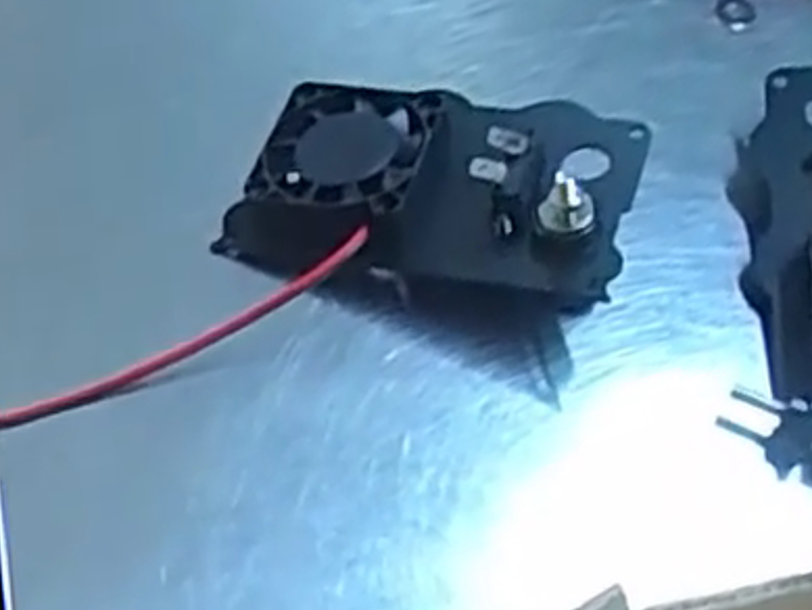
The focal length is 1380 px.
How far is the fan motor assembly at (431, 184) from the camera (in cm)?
31.6
